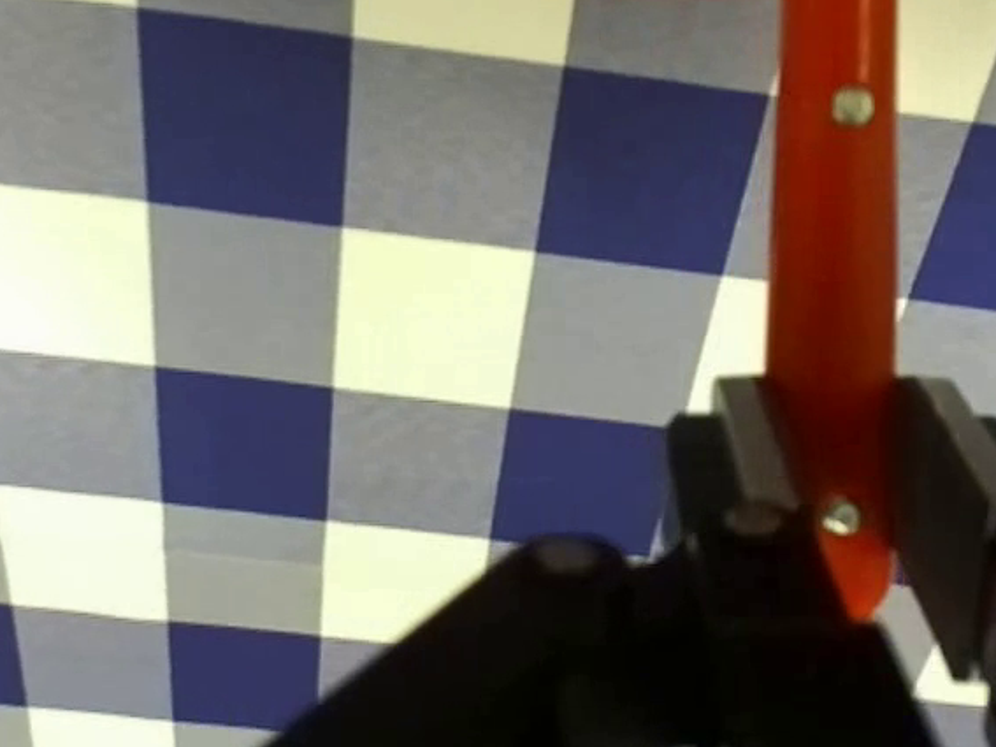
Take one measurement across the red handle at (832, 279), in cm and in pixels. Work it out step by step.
Physical span ≈ 1.5 cm
Edge pixels: (770, 278), (895, 281)
Span in pixels = √((895 - 770)² + (281 - 278)²) = 125 px
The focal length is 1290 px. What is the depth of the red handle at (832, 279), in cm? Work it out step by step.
Distance from the camera = focal length × physical span / span in pixels = 1290 × 1.5 / 125 = 15.5 cm
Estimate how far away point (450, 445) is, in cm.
30.6
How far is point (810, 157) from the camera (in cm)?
16.0
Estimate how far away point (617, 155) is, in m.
0.26
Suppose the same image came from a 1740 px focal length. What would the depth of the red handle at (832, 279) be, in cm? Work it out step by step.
Distance from the camera = focal length × physical span / span in pixels = 1740 × 1.5 / 125 = 20.9 cm
